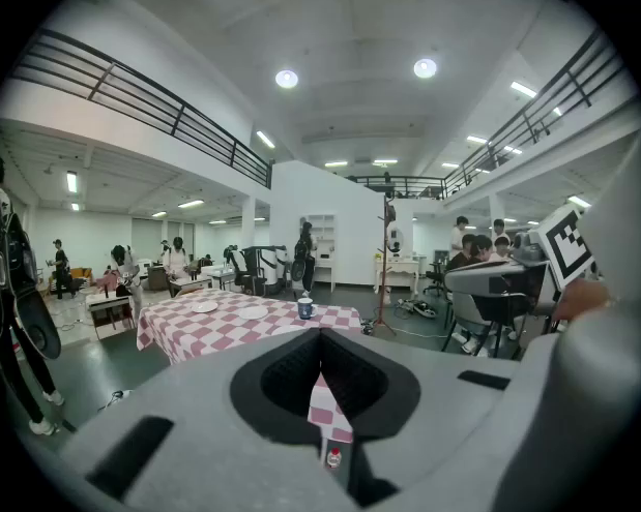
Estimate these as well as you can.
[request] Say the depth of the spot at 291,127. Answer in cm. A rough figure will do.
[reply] 523 cm
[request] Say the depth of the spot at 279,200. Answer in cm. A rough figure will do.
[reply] 438 cm
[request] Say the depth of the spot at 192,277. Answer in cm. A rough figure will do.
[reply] 229 cm
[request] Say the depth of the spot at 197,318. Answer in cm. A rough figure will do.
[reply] 65 cm
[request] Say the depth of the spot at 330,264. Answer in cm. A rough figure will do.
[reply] 381 cm
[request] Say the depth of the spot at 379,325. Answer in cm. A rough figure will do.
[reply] 203 cm
